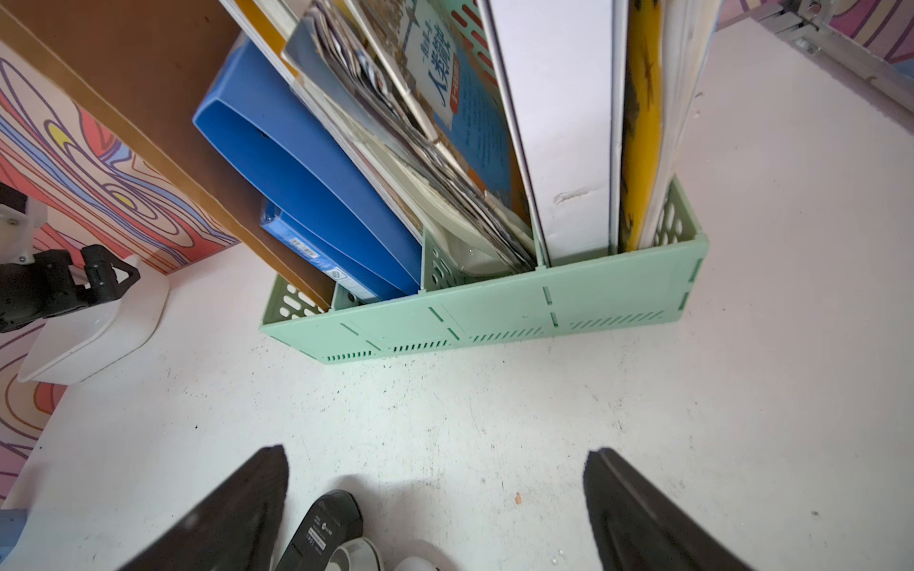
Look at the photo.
How far away is the mint-green file organizer seen at (623, 290) from the hand's fingertips?
Answer:
16.3 centimetres
